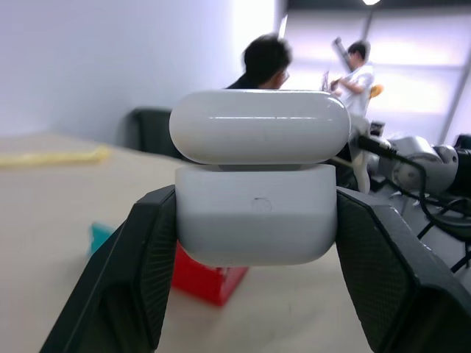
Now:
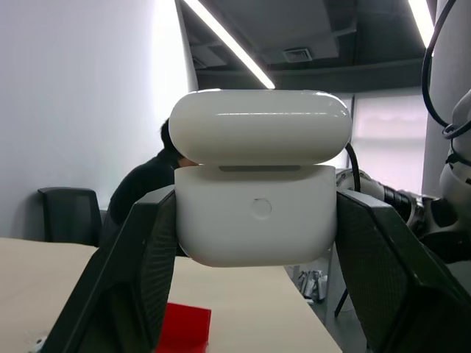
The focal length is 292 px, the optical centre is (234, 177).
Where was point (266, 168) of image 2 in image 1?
moved
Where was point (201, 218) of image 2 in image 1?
moved
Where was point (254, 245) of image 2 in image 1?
moved
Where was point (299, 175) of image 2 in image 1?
moved
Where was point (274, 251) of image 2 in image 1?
moved
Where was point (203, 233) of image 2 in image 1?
moved
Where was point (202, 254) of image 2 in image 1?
on the gripper
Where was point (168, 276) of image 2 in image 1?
on the gripper
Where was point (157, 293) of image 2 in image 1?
on the gripper
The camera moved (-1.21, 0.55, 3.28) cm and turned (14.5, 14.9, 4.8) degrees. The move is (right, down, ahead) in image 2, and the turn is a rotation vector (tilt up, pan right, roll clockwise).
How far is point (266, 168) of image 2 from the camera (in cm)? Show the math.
In image 1: it moved, so can't triangulate
Estimated depth ≈ 9.1 cm
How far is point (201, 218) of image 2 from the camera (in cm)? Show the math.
In image 1: it moved, so can't triangulate
Estimated depth ≈ 8.7 cm
